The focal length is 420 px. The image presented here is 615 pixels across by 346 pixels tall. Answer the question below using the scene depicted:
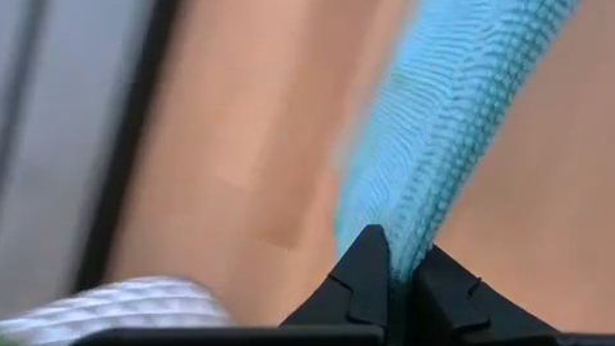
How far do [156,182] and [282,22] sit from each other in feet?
0.51

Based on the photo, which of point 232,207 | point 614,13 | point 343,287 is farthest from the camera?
point 232,207

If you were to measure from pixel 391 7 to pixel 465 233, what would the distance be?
0.16 metres

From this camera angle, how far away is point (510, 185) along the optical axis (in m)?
0.25

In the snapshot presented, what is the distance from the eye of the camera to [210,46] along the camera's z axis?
1.040ft

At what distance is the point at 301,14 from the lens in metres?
0.29

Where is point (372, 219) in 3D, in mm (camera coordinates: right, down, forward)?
(17, 12, 109)

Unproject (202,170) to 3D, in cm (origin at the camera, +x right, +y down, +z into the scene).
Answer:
(-7.7, -0.2, 32.4)

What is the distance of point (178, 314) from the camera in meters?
0.28

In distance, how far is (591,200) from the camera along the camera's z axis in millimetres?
234

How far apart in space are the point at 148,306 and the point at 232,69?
16.9cm

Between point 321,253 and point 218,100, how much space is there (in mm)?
135

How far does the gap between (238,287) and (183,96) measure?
148 millimetres

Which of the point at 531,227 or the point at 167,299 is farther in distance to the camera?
the point at 167,299

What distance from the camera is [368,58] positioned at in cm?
27.8

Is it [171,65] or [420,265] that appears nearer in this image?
[420,265]

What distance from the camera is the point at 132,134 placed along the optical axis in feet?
1.12

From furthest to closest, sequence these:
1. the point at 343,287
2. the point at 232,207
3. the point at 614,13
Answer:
the point at 232,207 → the point at 614,13 → the point at 343,287

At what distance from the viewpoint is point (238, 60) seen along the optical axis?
0.31m

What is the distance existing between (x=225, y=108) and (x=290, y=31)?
0.238 ft

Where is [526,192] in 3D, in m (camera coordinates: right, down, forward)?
(0.136, 0.012, 0.246)

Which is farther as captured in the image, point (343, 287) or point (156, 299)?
point (156, 299)

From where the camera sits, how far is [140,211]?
1.131ft
